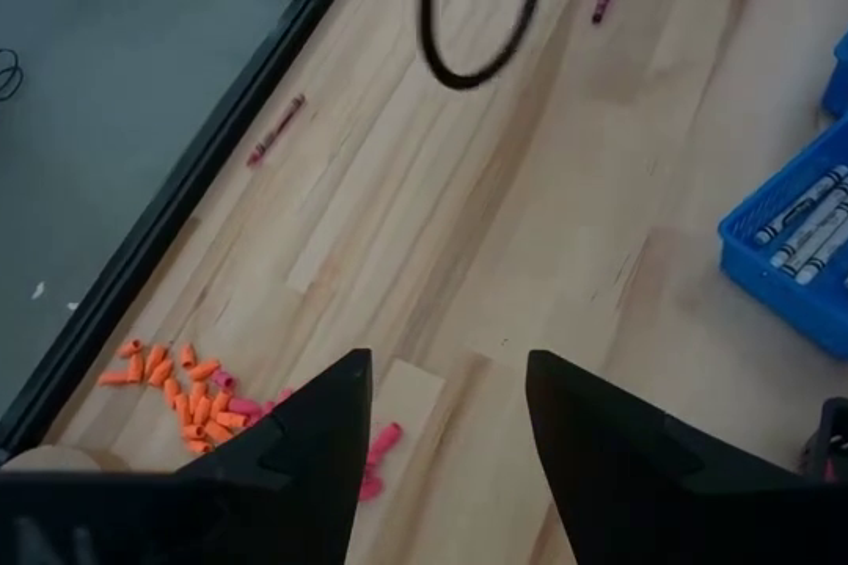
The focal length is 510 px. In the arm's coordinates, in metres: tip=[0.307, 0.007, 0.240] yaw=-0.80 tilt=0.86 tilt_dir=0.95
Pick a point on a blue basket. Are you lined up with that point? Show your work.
Blue basket: at (817, 306)
Where the gripper would land if lowered straight down: (503, 494)
Offset right in the image ≈ 0.183 m
Offset up in the image ≈ 0.087 m
Image right, in the arm's axes = (cos(yaw), sin(yaw)) = (cos(-0.80), sin(-0.80)) = (0.697, -0.717)
Image up, in the arm's axes = (-sin(yaw), cos(yaw)) = (0.717, 0.697)
Move = offset right × image right + offset up × image up = 0.183 × (0.697, -0.717) + 0.087 × (0.717, 0.697) = (0.190, -0.071) m
Goal = tip + move = (0.307, 0.007) + (0.190, -0.071) = (0.497, -0.064) m
Distance to move = √(0.190² + (-0.071)²) = 0.203 m
Lined up (within 0.02 m)? 0.203 ≥ 0.02, so no
